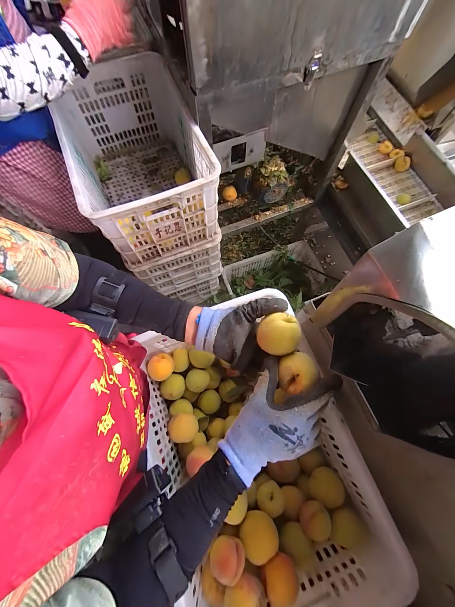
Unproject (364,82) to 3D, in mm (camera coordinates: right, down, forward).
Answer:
(427, -690, 745)

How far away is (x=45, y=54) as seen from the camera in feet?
1.463

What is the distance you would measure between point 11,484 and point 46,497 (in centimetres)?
3.0

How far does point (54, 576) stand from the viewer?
0.179m

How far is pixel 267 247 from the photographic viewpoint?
1.632 meters

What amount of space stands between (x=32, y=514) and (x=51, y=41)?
28.32 inches

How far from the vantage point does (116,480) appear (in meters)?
0.260

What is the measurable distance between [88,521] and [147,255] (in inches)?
27.28

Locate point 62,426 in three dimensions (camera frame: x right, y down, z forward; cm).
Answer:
(-13.7, 10.2, 19.8)

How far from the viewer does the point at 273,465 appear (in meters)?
0.529

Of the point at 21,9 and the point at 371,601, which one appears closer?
the point at 371,601

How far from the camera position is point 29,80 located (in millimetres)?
450

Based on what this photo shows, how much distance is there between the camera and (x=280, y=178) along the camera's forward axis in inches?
42.51

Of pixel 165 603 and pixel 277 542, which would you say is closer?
pixel 165 603

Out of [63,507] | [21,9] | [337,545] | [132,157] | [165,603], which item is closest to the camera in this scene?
[63,507]

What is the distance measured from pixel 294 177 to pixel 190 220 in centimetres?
81.9

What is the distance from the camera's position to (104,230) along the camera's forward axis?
616 millimetres

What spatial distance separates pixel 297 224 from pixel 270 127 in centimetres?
93.5

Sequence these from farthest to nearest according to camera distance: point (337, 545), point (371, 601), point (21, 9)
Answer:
point (21, 9) → point (337, 545) → point (371, 601)

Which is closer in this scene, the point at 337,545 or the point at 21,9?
the point at 337,545

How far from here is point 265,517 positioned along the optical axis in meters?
0.452

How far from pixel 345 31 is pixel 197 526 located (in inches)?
38.91

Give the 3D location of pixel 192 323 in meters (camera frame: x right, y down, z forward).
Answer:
(-0.053, 0.030, 0.357)
